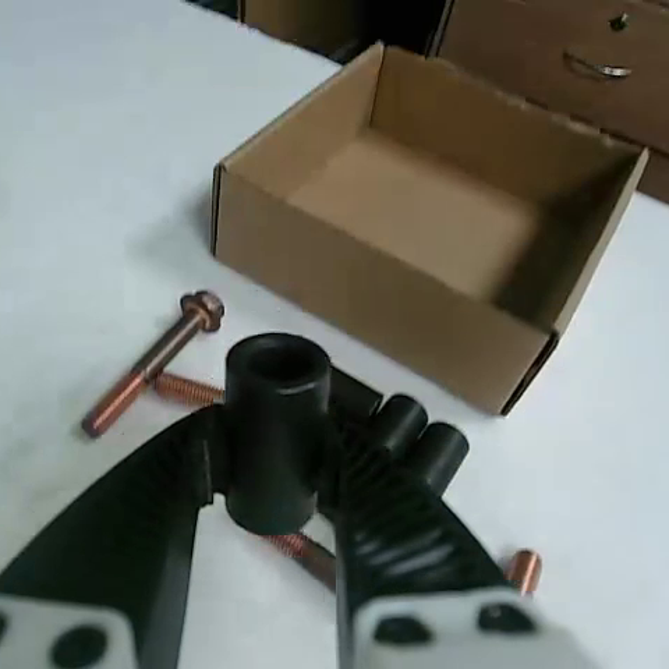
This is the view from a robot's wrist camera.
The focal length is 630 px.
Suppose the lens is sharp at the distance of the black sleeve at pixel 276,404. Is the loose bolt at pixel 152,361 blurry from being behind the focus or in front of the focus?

Behind the focus.

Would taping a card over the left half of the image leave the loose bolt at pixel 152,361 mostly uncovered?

No.

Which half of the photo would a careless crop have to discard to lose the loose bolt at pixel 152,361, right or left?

Left.

